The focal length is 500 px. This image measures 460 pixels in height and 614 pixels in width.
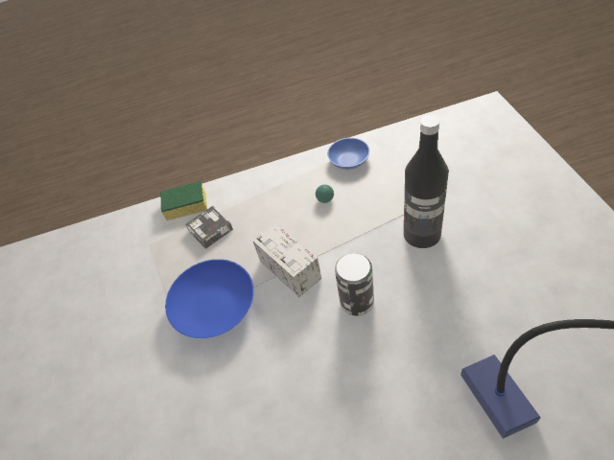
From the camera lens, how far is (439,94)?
272.0 centimetres

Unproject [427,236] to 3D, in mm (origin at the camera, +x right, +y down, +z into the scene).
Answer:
(237, 13, 1006)

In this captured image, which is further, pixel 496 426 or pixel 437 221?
pixel 437 221

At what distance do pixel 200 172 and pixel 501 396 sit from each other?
6.772 ft

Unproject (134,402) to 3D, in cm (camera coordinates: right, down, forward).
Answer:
(-32.1, 32.1, 90.6)

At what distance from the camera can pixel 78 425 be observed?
0.891 meters

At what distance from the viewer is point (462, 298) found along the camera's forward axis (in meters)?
0.956

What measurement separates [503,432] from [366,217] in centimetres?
49.8

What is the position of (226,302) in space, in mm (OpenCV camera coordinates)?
(-165, 149, 1011)

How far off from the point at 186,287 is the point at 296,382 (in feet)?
1.027

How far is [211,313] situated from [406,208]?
44.0cm

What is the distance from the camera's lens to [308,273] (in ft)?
3.191

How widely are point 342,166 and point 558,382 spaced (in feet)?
2.010

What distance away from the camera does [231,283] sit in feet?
3.390

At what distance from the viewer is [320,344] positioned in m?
0.933

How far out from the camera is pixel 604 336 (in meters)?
0.879

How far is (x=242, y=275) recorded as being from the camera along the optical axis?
3.349ft

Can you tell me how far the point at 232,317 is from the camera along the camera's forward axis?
3.226ft

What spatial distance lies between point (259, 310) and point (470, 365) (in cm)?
40.1
